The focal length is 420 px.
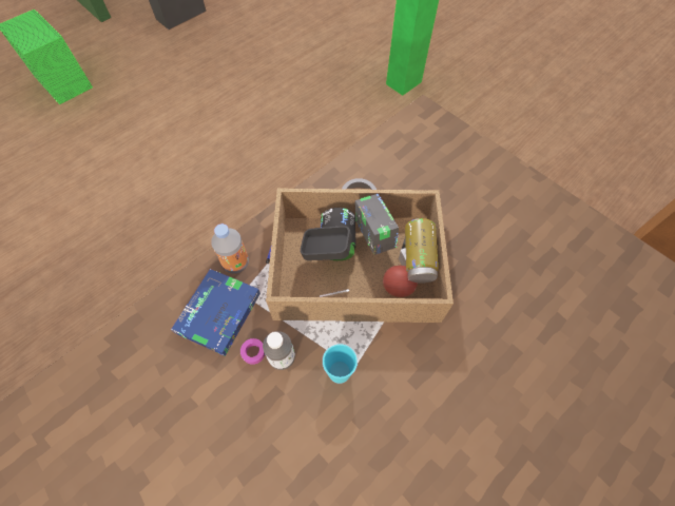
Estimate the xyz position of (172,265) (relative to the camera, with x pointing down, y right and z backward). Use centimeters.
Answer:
(5.3, -72.6, -186.9)

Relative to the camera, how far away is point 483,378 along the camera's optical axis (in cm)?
94.7

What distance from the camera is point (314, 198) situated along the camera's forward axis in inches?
42.10

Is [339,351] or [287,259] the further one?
[287,259]

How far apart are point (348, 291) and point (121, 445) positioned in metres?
0.58

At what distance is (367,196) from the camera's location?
1.06m

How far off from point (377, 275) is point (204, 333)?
17.07 inches

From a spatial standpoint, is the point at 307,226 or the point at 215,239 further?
the point at 307,226

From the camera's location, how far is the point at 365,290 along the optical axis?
1047 mm

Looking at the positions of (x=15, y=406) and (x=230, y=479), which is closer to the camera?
(x=230, y=479)

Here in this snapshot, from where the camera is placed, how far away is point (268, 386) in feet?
3.08

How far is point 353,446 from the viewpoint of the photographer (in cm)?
88.0

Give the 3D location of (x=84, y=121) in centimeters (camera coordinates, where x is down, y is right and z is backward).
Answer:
(-70.6, -135.8, -228.3)

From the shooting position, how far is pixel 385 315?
974 mm

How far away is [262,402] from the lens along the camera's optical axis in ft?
3.02

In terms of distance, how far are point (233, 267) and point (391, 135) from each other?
24.84 inches

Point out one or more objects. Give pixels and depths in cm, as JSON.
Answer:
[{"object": "tray", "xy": [326, 244], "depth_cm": 100.4}, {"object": "cup", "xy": [340, 363], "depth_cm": 95.9}, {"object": "box", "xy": [377, 224], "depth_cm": 97.6}]

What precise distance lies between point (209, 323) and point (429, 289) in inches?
20.94
